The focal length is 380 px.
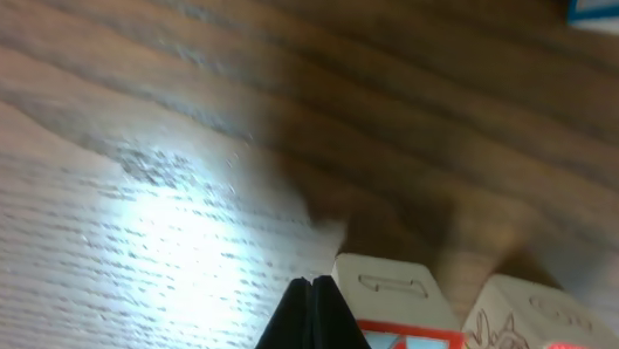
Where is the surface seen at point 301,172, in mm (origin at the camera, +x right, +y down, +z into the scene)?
(-2, -1, 110)

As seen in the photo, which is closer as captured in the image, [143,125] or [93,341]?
[143,125]

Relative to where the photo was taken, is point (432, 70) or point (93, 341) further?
point (93, 341)

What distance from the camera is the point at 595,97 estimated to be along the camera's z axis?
0.347 ft

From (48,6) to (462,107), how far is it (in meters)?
0.11

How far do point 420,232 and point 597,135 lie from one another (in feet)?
0.19

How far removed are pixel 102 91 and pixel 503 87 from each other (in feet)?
0.36

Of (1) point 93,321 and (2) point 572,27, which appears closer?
(2) point 572,27

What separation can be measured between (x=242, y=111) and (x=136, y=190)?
1.54 inches

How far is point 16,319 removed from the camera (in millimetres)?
121

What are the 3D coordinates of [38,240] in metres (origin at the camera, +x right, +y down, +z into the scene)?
(-0.082, 0.020, 0.113)

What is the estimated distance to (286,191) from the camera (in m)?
0.11

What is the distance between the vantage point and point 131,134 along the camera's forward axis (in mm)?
104

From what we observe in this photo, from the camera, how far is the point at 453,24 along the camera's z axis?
9.8cm

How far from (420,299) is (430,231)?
2.3 cm

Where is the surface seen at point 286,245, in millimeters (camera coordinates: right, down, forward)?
(-7, 22, 117)

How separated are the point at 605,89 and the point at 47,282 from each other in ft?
0.57

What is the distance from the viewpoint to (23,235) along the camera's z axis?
0.11m

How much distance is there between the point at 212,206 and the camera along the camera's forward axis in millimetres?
112

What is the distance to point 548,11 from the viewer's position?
0.10 meters

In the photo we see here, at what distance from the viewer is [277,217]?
0.372ft
